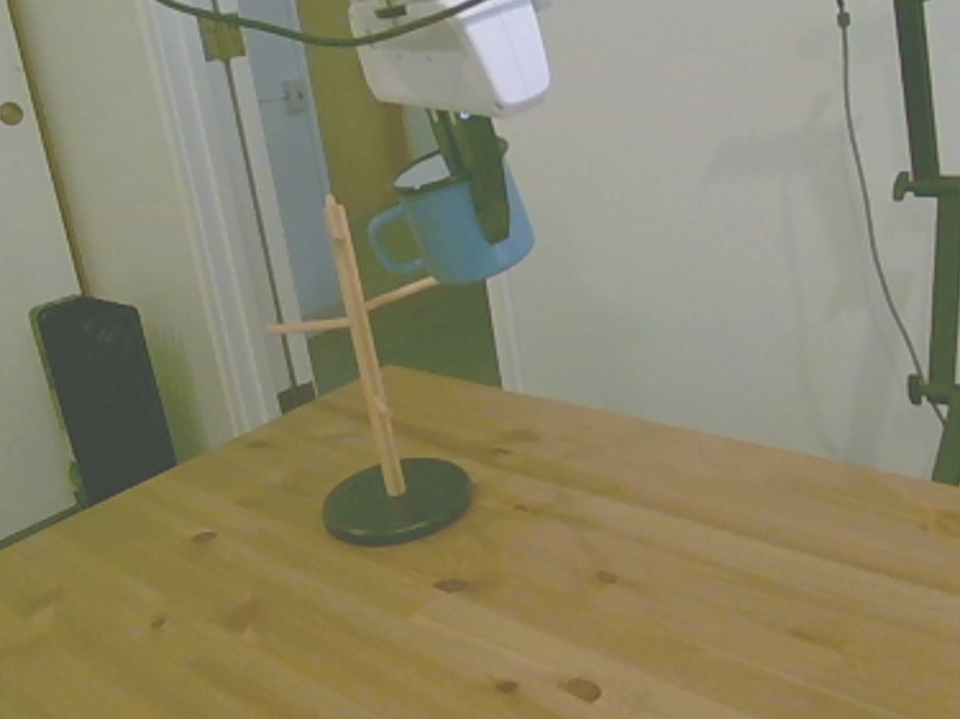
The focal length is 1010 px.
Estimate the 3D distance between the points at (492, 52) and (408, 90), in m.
0.127
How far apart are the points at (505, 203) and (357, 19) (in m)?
0.163
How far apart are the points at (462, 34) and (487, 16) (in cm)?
1.7
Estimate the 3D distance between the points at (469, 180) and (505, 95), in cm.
11.1
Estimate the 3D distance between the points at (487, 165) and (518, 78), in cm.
10.6
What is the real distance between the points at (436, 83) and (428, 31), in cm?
3.2
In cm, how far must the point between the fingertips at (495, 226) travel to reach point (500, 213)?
1.4
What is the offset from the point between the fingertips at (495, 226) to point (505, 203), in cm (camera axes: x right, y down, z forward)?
0.7, -1.5, -1.1
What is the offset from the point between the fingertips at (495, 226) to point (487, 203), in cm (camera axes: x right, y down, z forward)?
-0.4, -1.5, -1.9
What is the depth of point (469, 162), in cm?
65.2
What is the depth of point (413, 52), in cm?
63.6
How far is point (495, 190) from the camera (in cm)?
67.1
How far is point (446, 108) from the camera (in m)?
0.646
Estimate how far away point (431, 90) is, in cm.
63.6
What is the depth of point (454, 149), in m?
0.665
